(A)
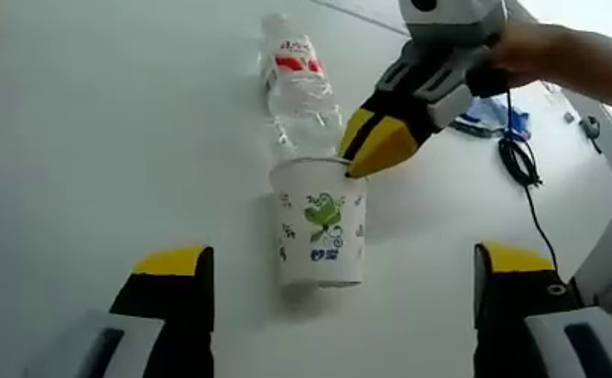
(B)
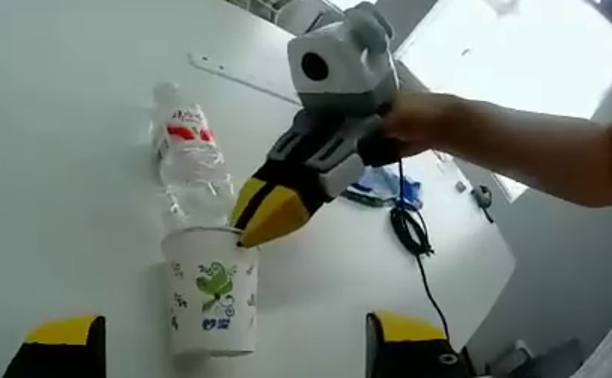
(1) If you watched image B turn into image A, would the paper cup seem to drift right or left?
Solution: right
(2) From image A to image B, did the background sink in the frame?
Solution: yes
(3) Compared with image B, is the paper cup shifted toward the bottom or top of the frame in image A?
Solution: top
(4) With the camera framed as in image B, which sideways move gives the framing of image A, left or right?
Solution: left
